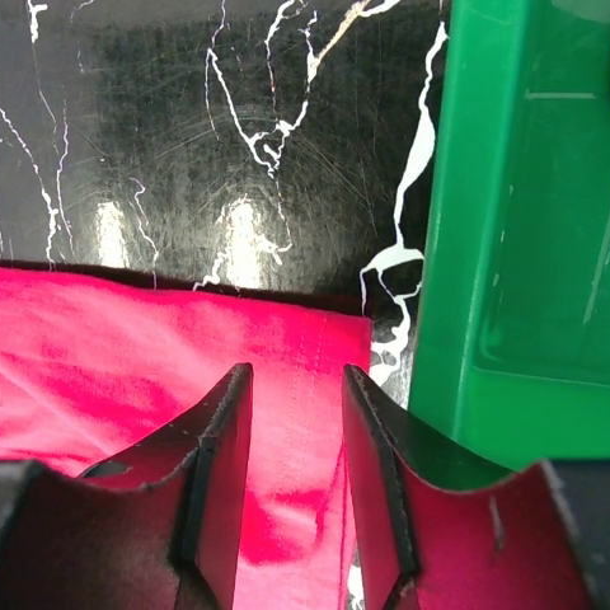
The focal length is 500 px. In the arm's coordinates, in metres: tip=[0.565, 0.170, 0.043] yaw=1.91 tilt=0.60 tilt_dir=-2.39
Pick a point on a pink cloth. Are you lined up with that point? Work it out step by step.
Pink cloth: pixel (55, 369)
Spot straight below the gripper: (316, 342)
Gap right in the picture ≈ -0.107 m
Gap up in the picture ≈ -0.021 m
Picture right, in the arm's axes = (cos(yaw), sin(yaw)) = (cos(1.91), sin(1.91)) = (-0.333, 0.943)
Picture up, in the arm's axes = (-sin(yaw), cos(yaw)) = (-0.943, -0.333)
Move = gap right × picture right + gap up × picture up = -0.107 × (-0.333, 0.943) + (-0.021) × (-0.943, -0.333) = (0.055, -0.094) m
New position = tip + move = (0.565, 0.170) + (0.055, -0.094) = (0.620, 0.076) m
Length of the move = √(0.055² + (-0.094)²) = 0.109 m
Lined up (within 0.02 m)? 0.109 ≥ 0.02, so no
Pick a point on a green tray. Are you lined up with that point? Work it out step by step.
Green tray: pixel (559, 346)
Spot straight below the gripper: (316, 342)
Gap right in the picture ≈ 0.078 m
Gap up in the picture ≈ 0.007 m
Picture right, in the arm's axes = (cos(yaw), sin(yaw)) = (cos(1.91), sin(1.91)) = (-0.333, 0.943)
Picture up, in the arm's axes = (-sin(yaw), cos(yaw)) = (-0.943, -0.333)
Move = gap right × picture right + gap up × picture up = 0.078 × (-0.333, 0.943) + 0.007 × (-0.943, -0.333) = (-0.033, 0.071) m
New position = tip + move = (0.565, 0.170) + (-0.033, 0.071) = (0.532, 0.241) m
Length of the move = √((-0.033)² + 0.071²) = 0.078 m
Lined up (within 0.02 m)? 0.078 ≥ 0.02, so no
